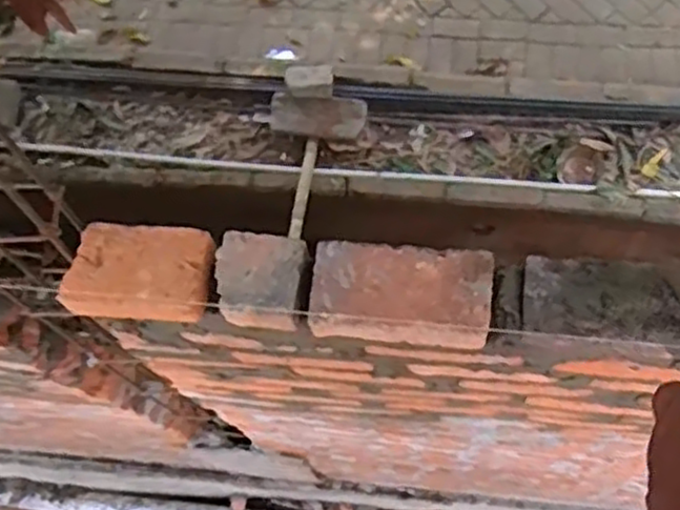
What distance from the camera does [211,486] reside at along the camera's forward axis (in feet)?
8.05

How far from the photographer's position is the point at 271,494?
2.49 metres

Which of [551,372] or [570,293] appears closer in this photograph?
[570,293]

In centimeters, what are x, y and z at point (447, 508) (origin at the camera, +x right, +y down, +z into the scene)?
(35.2, 82.8, 242.3)

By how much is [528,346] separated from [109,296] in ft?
1.23

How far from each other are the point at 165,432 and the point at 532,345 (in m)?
1.14

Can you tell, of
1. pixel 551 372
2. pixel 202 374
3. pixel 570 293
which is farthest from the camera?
pixel 202 374

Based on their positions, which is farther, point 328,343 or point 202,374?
point 202,374

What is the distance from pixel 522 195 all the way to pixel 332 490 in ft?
4.28

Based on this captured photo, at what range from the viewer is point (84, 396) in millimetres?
1269

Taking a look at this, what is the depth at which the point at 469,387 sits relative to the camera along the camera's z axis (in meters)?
0.85

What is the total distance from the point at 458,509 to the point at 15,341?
5.996 feet

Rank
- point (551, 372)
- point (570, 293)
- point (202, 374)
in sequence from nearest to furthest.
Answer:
point (570, 293)
point (551, 372)
point (202, 374)

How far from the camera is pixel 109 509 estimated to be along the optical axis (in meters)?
2.58

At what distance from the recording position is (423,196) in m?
2.86

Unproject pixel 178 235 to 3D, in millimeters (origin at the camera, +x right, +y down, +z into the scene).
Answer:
(-146, -17, 711)

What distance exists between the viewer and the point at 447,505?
2404mm

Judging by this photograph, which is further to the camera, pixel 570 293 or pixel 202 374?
pixel 202 374

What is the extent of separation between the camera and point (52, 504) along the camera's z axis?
2594mm

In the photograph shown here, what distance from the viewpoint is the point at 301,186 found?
297.1 centimetres

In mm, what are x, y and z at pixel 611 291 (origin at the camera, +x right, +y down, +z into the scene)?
(230, 31, 627)

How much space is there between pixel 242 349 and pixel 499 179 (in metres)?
2.25

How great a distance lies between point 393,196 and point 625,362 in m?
2.26
